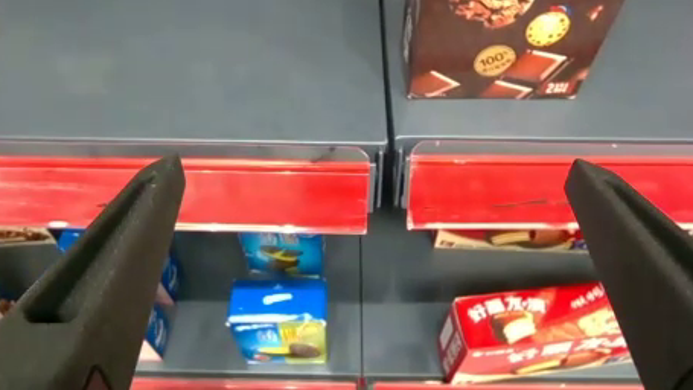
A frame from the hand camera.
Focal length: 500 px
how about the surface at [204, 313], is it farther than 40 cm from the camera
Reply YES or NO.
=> YES
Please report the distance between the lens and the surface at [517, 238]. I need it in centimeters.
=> 62.3 cm or so.
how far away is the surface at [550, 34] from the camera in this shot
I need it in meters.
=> Approximately 0.224 m.
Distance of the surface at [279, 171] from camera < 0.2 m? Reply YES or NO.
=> NO
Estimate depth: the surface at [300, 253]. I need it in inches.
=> Somewhere near 22.5 in.
